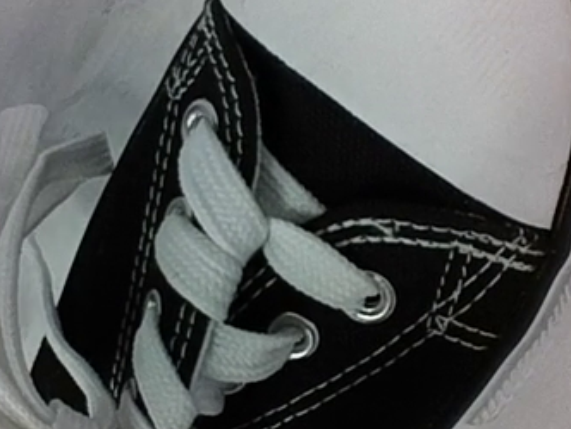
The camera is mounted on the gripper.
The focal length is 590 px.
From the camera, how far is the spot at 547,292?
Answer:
Around 8.9 cm.
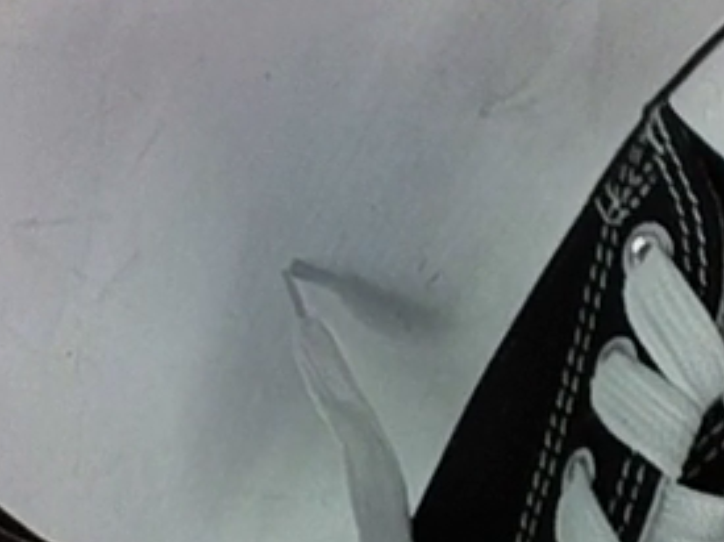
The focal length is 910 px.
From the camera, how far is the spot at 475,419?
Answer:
Around 15.1 cm.
